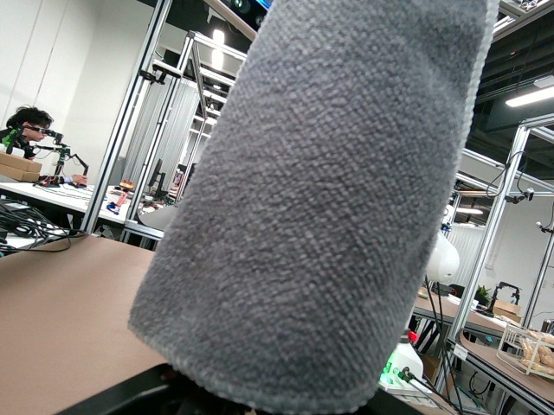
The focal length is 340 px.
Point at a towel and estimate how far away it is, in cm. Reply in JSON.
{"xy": [275, 296], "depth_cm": 7.0}
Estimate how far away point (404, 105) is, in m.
0.074
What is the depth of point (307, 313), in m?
0.070
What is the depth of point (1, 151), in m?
2.167
